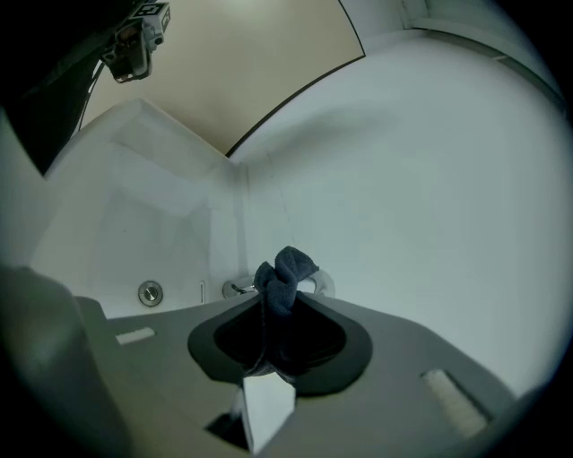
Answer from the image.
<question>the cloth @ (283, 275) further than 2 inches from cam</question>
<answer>Yes.</answer>
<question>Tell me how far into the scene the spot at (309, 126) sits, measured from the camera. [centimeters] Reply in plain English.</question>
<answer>From the lens, the spot at (309, 126) is about 41.9 centimeters away.</answer>
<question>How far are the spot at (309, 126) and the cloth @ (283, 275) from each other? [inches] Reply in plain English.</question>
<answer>The straight-line distance between the spot at (309, 126) and the cloth @ (283, 275) is 20.6 inches.</answer>
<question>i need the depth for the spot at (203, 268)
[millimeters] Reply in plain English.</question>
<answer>From where the picture was taken, the spot at (203, 268) is about 312 millimeters away.</answer>
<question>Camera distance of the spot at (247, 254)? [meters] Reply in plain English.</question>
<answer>The distance from the camera to the spot at (247, 254) is 0.376 meters.</answer>
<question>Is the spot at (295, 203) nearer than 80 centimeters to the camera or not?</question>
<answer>Yes.</answer>
